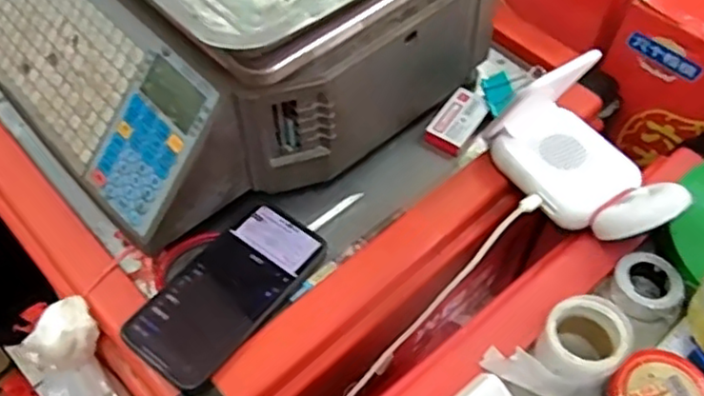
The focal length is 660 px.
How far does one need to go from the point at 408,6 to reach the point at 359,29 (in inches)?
1.98

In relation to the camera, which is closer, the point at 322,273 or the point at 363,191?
the point at 322,273

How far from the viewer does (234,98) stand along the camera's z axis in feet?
1.52

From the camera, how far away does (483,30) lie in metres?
0.59

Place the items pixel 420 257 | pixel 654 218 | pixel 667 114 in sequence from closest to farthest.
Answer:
1. pixel 654 218
2. pixel 420 257
3. pixel 667 114

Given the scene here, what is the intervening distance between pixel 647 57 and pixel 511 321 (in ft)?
1.01

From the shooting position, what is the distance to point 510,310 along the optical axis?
52.6cm

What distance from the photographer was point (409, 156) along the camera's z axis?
0.62 m

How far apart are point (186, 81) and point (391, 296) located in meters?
0.24

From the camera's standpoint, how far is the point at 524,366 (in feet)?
1.51

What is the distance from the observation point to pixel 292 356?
1.636 feet

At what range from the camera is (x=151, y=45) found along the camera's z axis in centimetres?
49.9

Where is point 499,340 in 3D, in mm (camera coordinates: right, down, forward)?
(114, 110, 508)

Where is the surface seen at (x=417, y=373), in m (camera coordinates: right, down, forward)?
(0.050, 0.133, 0.498)

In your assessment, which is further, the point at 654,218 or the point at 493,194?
the point at 493,194

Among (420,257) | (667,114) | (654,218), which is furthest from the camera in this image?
(667,114)

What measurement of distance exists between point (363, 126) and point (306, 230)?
0.10 meters

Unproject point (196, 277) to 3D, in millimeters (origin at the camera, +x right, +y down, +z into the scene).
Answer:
(-123, 63, 523)

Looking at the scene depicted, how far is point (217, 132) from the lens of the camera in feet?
1.58

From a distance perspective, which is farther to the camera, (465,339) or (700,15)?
(700,15)

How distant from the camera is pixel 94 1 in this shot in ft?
1.75

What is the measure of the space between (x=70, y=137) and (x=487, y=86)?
38.2 centimetres

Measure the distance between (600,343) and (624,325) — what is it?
0.02 m
